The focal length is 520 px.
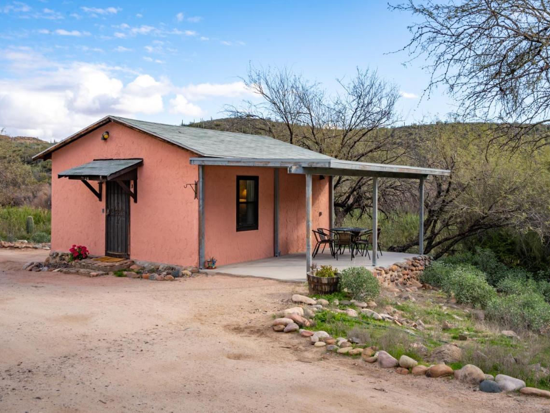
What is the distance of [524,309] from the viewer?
320 inches

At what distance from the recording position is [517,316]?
7.69 m

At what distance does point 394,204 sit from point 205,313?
11172 millimetres

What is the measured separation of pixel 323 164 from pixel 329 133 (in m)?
9.92

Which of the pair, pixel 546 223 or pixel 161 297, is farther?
pixel 546 223

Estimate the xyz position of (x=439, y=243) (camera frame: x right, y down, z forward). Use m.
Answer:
(4.94, 1.10, 15.44)

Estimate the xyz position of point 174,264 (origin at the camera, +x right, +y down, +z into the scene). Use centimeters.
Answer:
(-216, 125, 1108)

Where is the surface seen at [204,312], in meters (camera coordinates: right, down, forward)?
(-1.03, 1.54, 7.55)

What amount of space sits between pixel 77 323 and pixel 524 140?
26.9 feet

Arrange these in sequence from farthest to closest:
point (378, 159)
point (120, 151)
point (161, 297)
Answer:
point (378, 159) > point (120, 151) > point (161, 297)

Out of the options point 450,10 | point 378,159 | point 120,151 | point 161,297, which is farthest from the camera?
point 378,159

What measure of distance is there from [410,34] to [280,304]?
14.1ft

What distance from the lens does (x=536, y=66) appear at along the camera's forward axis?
6.32m

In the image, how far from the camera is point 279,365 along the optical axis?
5.31m

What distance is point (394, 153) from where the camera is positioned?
17.5 metres

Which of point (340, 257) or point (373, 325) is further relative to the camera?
point (340, 257)

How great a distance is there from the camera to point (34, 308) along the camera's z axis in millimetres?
7745

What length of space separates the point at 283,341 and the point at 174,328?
4.85ft

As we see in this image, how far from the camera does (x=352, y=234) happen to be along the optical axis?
1212 cm

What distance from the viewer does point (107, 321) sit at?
6959 millimetres

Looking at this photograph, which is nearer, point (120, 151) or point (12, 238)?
point (120, 151)

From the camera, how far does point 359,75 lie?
1811 cm

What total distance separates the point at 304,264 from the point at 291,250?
1956 mm
